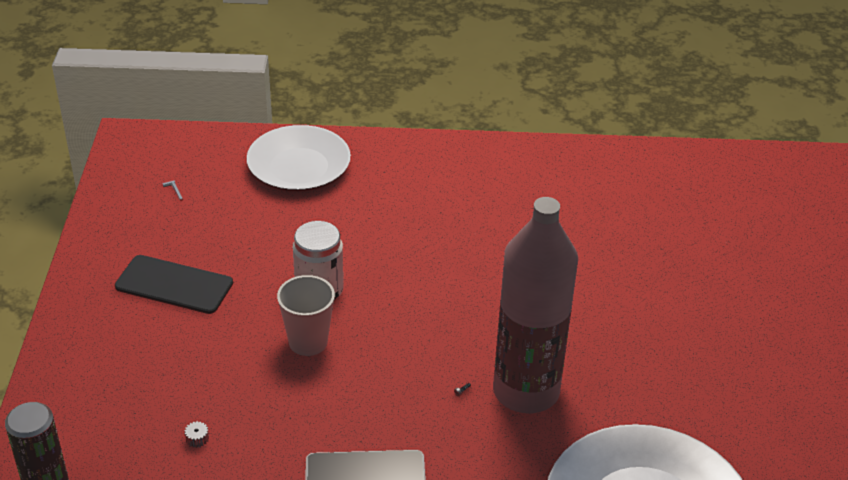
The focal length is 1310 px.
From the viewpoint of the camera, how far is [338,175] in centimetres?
199.7

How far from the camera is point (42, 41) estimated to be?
3850 mm

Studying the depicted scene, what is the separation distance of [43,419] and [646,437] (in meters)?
0.723

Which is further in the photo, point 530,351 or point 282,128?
point 282,128

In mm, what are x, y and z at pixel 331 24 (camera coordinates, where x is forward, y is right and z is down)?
(3957, -279, -650)

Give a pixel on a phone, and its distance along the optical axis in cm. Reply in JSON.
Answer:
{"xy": [174, 284], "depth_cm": 183.0}

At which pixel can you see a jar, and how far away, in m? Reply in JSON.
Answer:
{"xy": [319, 253], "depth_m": 1.754}

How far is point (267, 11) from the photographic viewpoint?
400.3cm

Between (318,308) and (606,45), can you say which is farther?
(606,45)

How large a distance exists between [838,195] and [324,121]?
1.828 m

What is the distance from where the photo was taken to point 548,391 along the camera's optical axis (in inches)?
65.41

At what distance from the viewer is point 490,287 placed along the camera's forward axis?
1.853m

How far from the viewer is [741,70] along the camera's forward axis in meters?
3.825

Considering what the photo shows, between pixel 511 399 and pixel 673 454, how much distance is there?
212mm

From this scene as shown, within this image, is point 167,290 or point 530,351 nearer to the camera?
point 530,351

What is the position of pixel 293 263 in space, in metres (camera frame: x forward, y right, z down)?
(1.880, -0.187, 0.034)

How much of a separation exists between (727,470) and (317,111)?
2.229m

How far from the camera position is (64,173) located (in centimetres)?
339.4

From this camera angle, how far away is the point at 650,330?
1797 millimetres
